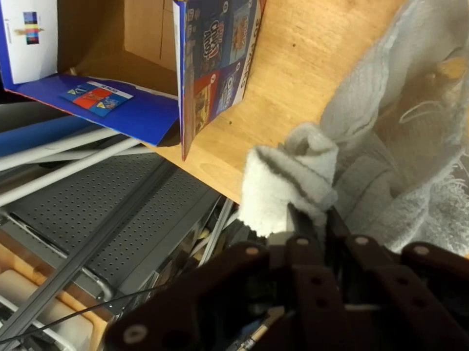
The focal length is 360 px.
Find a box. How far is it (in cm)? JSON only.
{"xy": [135, 64], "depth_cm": 59.8}
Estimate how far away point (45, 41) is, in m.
0.460
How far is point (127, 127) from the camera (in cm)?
40.9
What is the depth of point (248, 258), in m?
0.116
